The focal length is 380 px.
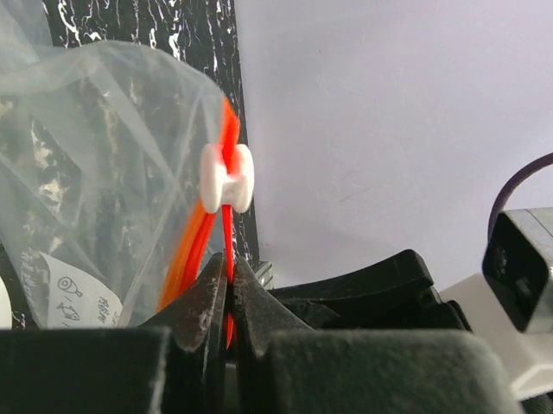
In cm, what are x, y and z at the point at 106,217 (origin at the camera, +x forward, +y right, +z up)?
(40.5, -19.3, -1.2)

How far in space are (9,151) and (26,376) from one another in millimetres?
349

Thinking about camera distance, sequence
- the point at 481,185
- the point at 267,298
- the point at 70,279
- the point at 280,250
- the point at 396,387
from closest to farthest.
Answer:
the point at 396,387 < the point at 267,298 < the point at 70,279 < the point at 481,185 < the point at 280,250

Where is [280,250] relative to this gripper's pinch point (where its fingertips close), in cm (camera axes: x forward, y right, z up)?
(70.9, 2.5, -7.9)

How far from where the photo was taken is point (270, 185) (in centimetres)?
83.3

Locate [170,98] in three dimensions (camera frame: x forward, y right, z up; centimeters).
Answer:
(52.2, -15.2, 15.5)

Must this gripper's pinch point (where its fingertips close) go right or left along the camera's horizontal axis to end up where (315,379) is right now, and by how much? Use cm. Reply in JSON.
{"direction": "right", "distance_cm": 2.2}

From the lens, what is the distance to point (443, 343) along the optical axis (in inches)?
1.36

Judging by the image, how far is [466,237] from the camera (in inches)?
28.95

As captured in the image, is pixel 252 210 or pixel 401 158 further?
pixel 252 210

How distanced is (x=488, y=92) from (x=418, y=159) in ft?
0.506

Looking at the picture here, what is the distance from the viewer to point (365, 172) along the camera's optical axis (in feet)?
2.514

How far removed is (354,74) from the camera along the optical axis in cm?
73.7

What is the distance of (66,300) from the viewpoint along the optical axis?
35.0 centimetres

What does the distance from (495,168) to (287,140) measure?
38.3cm

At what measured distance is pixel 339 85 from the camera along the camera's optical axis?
2.460 ft

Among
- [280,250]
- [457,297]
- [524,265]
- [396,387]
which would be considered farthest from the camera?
[280,250]

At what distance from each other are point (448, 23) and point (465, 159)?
0.236 m

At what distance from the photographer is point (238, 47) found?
31.19 inches

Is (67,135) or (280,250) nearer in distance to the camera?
(67,135)

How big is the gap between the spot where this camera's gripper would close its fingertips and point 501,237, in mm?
129

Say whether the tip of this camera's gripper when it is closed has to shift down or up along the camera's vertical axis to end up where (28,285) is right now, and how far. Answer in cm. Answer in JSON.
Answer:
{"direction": "down", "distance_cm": 5.1}

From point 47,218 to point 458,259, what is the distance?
2.303ft

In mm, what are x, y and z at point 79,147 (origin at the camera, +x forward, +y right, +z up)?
(373, -208, 64)

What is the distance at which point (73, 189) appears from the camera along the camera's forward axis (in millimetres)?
365

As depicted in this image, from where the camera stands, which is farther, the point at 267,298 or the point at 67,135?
the point at 67,135

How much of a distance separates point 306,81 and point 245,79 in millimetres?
129
